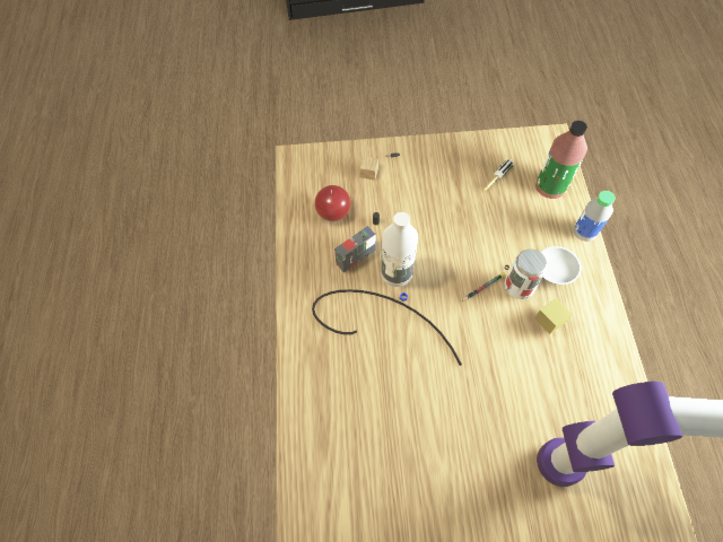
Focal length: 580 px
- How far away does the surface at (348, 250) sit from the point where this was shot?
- approx. 1.205m
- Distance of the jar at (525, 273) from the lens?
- approx. 1.133m
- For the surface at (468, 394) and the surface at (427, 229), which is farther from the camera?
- the surface at (427, 229)
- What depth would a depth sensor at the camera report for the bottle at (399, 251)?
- approx. 1.109m
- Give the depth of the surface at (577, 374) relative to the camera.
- approx. 1.150m
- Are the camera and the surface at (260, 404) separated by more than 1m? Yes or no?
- yes
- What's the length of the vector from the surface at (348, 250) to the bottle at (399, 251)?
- approx. 0.138m
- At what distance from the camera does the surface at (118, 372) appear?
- approx. 2.123m
